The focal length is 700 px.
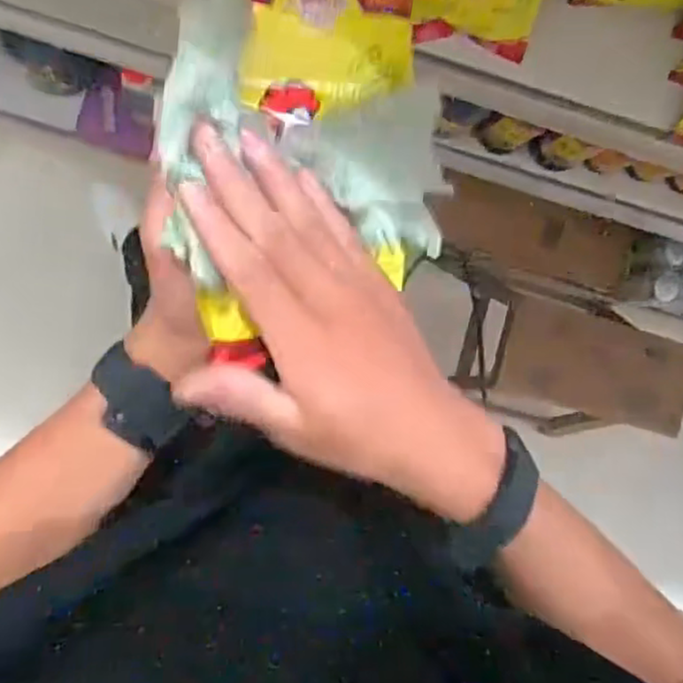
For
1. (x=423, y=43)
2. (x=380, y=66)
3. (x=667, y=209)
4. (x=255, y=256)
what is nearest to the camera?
(x=255, y=256)

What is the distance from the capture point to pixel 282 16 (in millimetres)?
304

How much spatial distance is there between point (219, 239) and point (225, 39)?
79 mm

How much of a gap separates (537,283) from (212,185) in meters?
1.19

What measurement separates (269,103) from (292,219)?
55mm

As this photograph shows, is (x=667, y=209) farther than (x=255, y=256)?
Yes

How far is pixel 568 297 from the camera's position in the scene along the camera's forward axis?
1.36 meters

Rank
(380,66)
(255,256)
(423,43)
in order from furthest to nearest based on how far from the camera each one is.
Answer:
(423,43)
(380,66)
(255,256)

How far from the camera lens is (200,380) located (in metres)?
0.28

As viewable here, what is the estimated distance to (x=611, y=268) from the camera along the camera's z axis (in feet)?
4.24

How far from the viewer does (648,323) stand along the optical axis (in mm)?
1436

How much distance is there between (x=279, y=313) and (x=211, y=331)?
0.05 m

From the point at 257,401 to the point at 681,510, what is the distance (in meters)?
1.84

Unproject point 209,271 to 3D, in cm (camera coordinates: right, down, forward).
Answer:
(-5.6, -3.1, 29.7)

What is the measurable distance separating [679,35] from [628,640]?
56.3 cm

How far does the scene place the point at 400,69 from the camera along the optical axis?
0.34 m

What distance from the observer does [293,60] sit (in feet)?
1.03

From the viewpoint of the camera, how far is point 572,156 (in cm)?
92.2

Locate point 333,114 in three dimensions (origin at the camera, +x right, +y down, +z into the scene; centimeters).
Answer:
(-0.3, -10.7, 32.4)

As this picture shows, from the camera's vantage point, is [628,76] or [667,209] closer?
[628,76]

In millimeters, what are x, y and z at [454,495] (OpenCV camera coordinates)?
(51, 68, 313)

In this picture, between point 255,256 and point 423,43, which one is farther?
point 423,43

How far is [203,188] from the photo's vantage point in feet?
0.95
